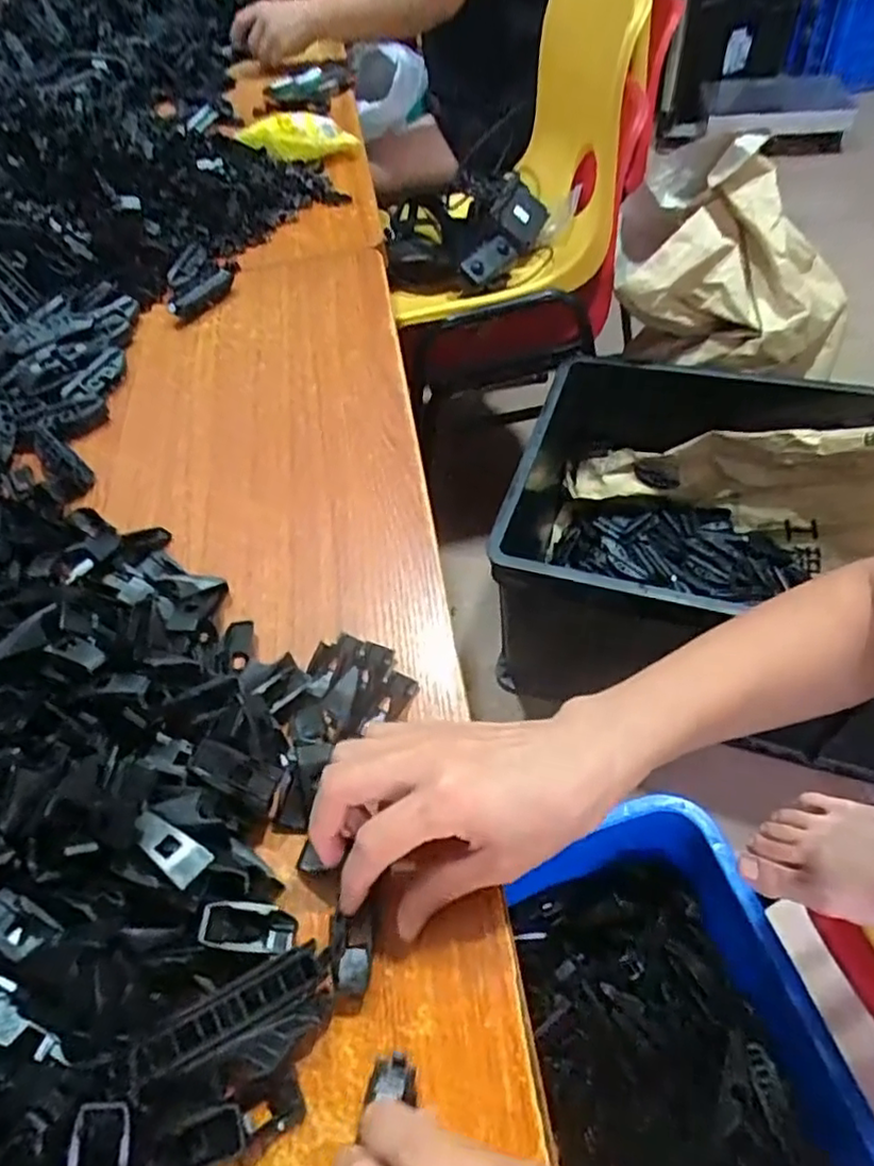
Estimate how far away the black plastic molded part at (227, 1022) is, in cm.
25.8
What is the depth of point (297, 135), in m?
0.79
